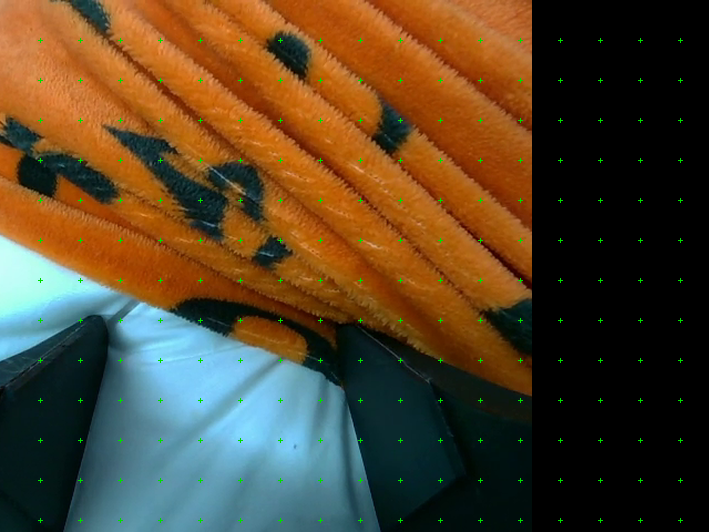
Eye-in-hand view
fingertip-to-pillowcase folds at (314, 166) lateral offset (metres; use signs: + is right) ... 0.025
